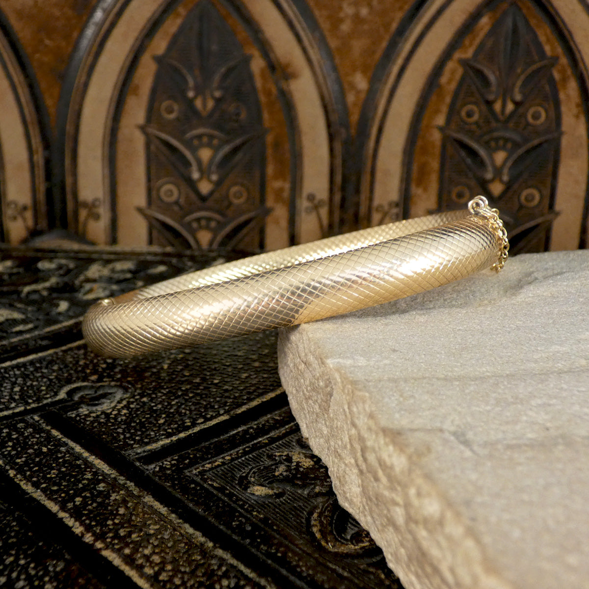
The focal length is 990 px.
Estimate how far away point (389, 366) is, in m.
0.130
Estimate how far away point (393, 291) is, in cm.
14.6
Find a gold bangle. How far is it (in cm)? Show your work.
Pixel: (300, 282)
Opposite edges: (85, 335), (503, 232)
Size in the image = sqrt((503 - 85)^2 + (335 - 232)^2) = 431 px
Physical size: about 6.4 cm
Depth = focal length * physical size / size in the image = 990 * 6.4 / 431 = 14.7 cm
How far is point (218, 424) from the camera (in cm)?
15.1
